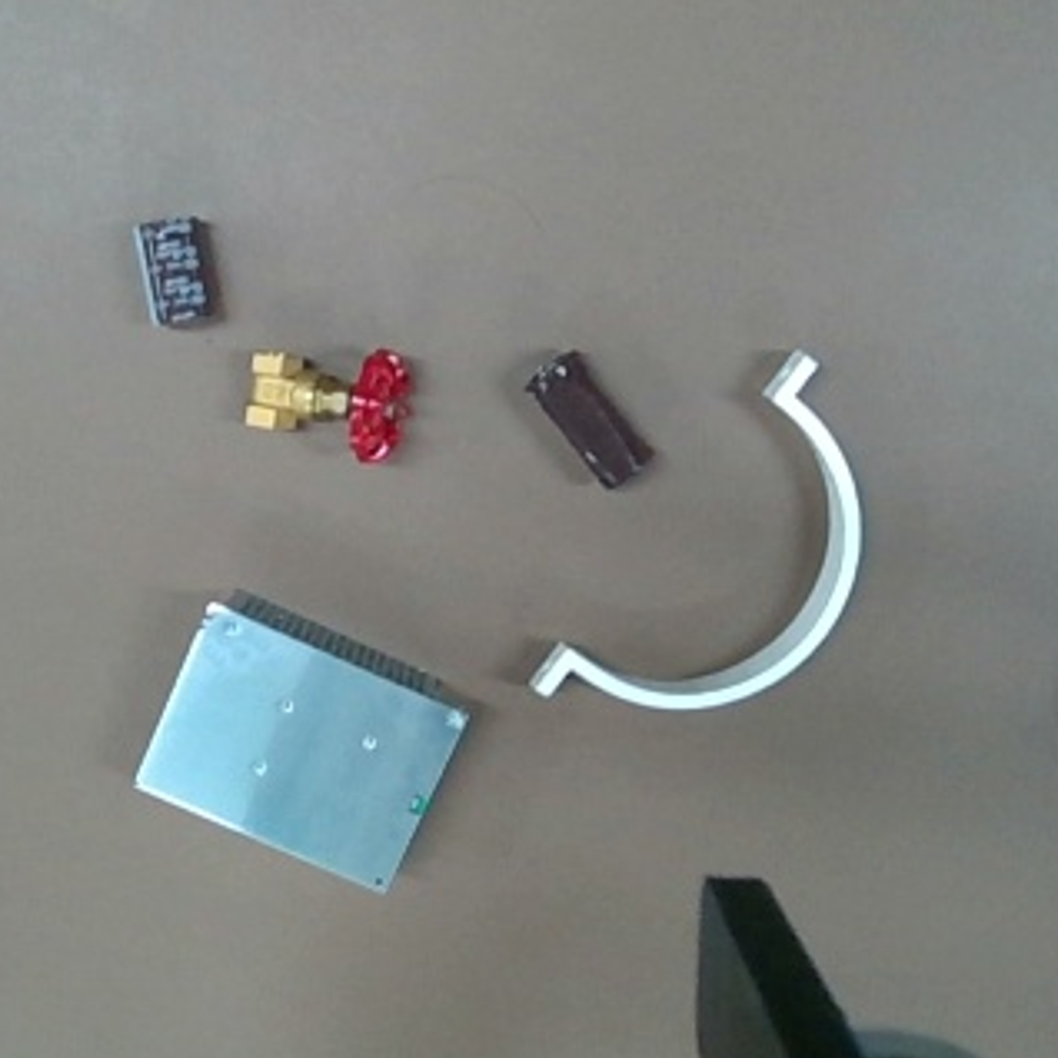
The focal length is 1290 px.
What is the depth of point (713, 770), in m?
0.629
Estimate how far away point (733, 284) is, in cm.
59.6
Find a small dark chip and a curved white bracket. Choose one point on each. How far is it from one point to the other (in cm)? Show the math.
Small dark chip: at (563, 387), depth ≈ 58.4 cm
Curved white bracket: at (783, 653), depth ≈ 59.8 cm
Gap across the image ≈ 16.1 cm
Depth gap = 59.8 - 58.4 = 1.4 cm
Straight-line distance = √(gap across the image² + depth gap²) = √(16.1² + 1.4²) = 16.2 cm
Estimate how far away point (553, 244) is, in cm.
59.8
